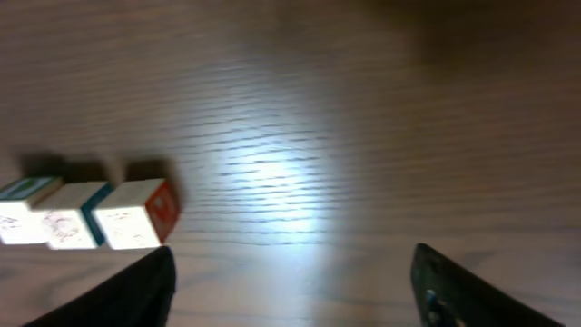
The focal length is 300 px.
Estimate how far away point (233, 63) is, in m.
0.15
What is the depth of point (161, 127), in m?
0.17
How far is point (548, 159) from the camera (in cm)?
15.8
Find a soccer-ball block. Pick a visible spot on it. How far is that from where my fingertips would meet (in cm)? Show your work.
Where the fingertips would meet: at (287, 270), depth ~ 9.5 cm
Soccer-ball block: at (138, 213), depth ~ 15.9 cm
Ahead = object depth - fingertip depth = 15.9 - 9.5 = 6.4 cm
Right of the fingertips ~ -8.1 cm
Down from the fingertips ~ -0.7 cm
Total distance = sqrt(ahead**2 + right**2 + down**2) = sqrt(6.4**2 + (-8.1)**2 + (-0.7)**2) = 10.3 cm
